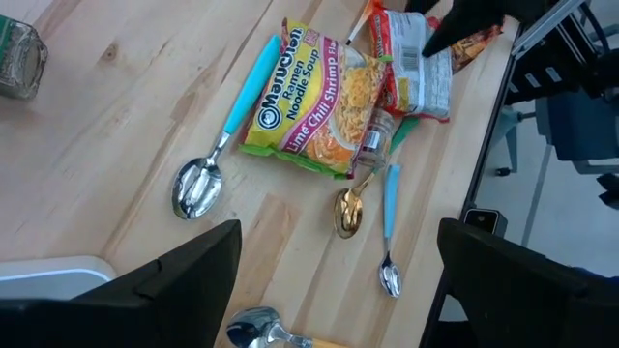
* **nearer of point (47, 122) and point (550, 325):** Point (550, 325)
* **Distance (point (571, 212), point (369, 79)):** 2717 millimetres
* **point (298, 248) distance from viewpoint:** 322 millimetres
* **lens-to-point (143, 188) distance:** 257 millimetres
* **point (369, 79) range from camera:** 306 millimetres
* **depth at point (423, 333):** 404 millimetres
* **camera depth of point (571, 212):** 2272 millimetres
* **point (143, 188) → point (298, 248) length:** 155 millimetres
